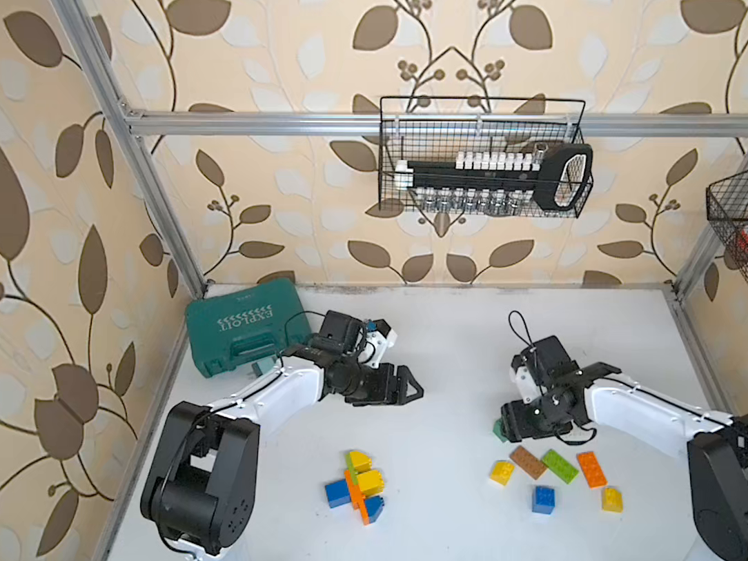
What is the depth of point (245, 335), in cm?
108.4
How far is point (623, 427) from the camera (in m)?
0.624
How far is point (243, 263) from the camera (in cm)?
121.2
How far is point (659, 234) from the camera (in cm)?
114.2
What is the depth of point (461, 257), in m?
1.196
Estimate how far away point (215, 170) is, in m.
1.024
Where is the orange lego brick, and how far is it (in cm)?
(359, 499), 87.4 cm
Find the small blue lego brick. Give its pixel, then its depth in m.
(338, 493), 0.887 m
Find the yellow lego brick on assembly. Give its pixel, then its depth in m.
(371, 482), 0.896 m
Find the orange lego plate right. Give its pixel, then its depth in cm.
(595, 475), 92.2 cm
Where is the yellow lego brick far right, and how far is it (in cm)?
(612, 499), 87.2 cm
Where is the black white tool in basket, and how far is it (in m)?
(481, 181), 0.861 m
